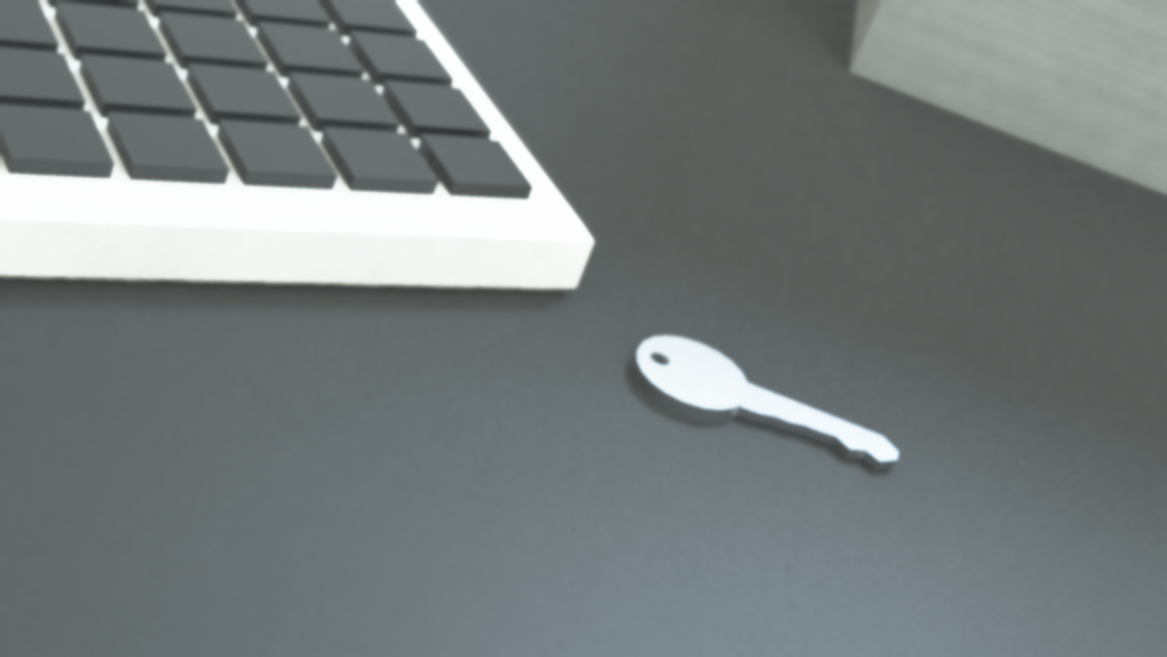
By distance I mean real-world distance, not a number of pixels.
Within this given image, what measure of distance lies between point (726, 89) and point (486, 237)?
13.8cm

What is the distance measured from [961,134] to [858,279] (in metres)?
0.102

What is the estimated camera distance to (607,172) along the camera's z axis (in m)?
0.387

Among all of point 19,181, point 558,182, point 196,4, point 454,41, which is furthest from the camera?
point 454,41

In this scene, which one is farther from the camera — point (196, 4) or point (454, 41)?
point (454, 41)

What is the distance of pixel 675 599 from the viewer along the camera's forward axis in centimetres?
27.7

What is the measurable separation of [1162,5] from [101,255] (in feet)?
0.930

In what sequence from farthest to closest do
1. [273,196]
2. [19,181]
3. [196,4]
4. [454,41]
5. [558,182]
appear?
[454,41], [558,182], [196,4], [273,196], [19,181]

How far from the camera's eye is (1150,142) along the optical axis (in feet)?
1.565

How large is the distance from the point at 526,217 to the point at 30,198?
87 millimetres

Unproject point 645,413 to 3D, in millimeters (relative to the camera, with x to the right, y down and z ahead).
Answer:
(10, 14, 316)

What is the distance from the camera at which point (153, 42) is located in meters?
0.331

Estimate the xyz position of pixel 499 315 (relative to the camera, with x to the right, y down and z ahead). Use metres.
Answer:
(-0.015, -0.002, 0.327)

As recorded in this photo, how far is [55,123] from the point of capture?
29.7cm

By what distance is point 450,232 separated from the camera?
1.047 ft

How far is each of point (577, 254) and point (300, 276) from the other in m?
0.052

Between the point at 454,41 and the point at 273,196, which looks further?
the point at 454,41

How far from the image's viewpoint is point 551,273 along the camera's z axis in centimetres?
33.4

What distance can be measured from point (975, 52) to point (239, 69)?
214 mm

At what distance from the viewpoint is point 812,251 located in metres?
0.388

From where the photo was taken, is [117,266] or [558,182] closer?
[117,266]

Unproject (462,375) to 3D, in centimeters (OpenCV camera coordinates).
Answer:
(-2.0, 0.8, 30.7)

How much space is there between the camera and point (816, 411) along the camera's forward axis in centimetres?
33.0
